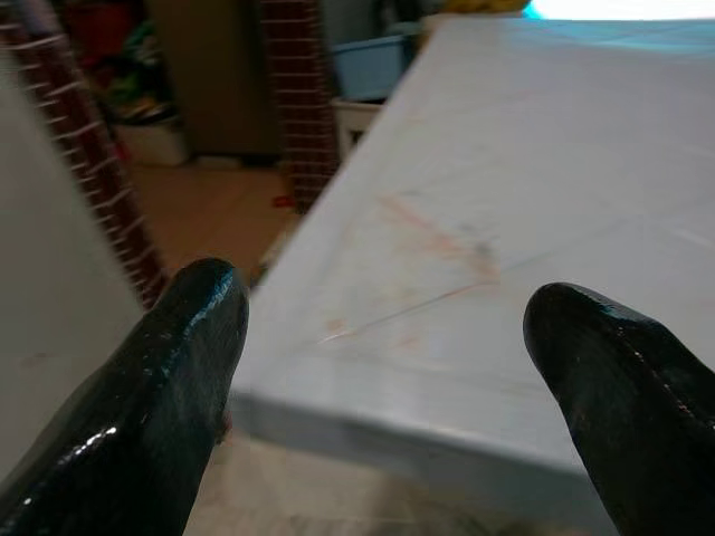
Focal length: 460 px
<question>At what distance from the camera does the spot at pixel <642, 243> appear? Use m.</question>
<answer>0.273 meters</answer>
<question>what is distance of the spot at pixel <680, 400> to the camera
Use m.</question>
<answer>0.060 meters</answer>
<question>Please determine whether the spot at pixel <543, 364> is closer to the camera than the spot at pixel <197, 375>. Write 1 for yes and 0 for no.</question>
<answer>0</answer>
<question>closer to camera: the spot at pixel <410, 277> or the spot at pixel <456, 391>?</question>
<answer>the spot at pixel <456, 391></answer>
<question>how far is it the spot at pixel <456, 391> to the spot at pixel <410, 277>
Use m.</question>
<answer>0.081 meters</answer>
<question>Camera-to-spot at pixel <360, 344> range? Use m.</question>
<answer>0.233 meters</answer>
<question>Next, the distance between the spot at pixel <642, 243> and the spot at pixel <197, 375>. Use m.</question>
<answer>0.283 meters</answer>
